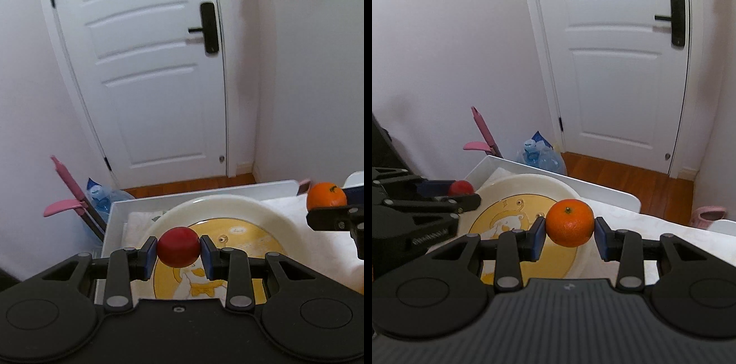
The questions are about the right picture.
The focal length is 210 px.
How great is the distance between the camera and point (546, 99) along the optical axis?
125.5 centimetres

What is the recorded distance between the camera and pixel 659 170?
48.80 inches

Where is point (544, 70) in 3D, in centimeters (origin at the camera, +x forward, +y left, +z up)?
(111.0, 6.2, 65.9)

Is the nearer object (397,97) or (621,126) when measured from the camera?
(397,97)

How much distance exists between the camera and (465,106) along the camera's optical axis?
771 mm

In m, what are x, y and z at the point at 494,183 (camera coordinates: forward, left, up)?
(0.317, 0.093, -0.003)

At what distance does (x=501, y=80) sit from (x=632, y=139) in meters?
0.816

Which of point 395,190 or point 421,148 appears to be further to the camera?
point 421,148

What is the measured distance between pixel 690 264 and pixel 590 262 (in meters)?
0.195

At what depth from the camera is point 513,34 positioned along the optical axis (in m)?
0.832

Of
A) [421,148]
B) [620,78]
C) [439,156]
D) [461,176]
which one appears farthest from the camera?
[620,78]

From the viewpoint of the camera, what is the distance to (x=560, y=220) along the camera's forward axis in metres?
0.126

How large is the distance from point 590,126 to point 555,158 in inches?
18.15

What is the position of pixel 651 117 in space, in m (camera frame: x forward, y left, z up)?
(1.007, -0.527, 0.351)

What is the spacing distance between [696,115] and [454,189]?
1.109 metres

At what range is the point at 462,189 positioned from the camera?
0.675ft

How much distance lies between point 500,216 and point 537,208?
57 mm

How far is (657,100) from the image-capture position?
913mm

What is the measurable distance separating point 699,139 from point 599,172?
0.689m

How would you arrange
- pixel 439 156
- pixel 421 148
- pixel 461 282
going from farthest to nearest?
1. pixel 439 156
2. pixel 421 148
3. pixel 461 282

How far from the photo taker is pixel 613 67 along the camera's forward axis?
91.4 centimetres

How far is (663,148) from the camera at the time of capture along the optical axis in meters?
1.104

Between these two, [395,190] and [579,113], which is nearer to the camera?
[395,190]
